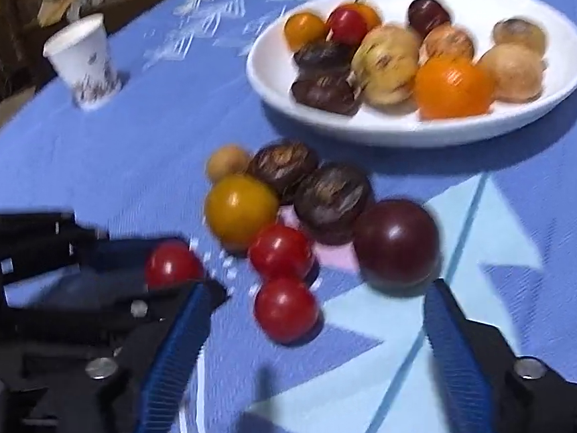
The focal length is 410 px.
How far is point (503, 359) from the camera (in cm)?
7.5
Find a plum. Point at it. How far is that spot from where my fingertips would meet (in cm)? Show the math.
Where the fingertips would meet: pixel (321, 295), depth ≈ 12.9 cm
Plum: pixel (397, 242), depth ≈ 16.5 cm
Forward = object depth − fingertip depth = 16.5 − 12.9 = 3.6 cm
Right of the fingertips ≈ 3.1 cm
Down from the fingertips ≈ -1.2 cm
Distance = √(forward² + right² + down²) = √(3.6² + 3.1² + (-1.2)²) = 4.9 cm
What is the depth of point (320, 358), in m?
0.164
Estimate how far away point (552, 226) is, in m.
0.185
